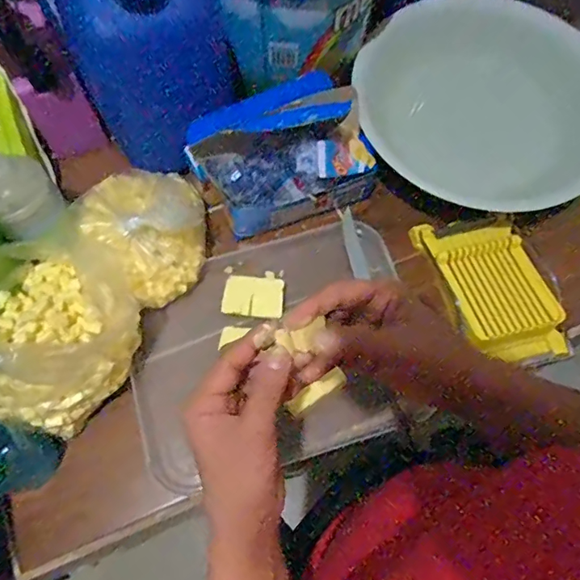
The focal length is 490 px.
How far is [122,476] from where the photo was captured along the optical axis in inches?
20.52

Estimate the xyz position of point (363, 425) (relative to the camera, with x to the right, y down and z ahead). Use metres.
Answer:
(0.074, 0.138, 0.494)

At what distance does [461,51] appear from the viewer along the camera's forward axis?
70.2cm

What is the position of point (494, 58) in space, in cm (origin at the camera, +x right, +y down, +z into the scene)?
(28.7, -32.5, 68.1)

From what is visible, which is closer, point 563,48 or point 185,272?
point 185,272

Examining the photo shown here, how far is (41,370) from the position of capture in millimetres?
410

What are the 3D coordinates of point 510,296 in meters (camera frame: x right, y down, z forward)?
(0.246, 0.008, 0.541)

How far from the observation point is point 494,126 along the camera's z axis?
749 millimetres

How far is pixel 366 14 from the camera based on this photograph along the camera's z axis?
1.772ft

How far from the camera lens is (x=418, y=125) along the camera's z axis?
819mm

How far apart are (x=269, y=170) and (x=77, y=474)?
1.246ft

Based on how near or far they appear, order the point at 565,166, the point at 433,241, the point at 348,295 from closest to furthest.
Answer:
the point at 348,295 → the point at 433,241 → the point at 565,166

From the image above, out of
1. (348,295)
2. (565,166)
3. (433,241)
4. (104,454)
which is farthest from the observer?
(565,166)

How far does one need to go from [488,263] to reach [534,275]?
0.051m

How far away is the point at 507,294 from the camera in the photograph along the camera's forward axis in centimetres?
54.3

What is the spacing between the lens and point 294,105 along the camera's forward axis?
0.508 metres

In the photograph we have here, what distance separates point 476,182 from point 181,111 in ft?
1.675

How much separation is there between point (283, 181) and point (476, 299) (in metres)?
0.253

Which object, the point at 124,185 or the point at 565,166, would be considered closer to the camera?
the point at 124,185

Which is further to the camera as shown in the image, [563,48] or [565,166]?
[565,166]

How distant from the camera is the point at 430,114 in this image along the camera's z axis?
79.3 centimetres

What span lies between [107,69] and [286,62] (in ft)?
0.658

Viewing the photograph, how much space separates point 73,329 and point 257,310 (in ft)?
0.613
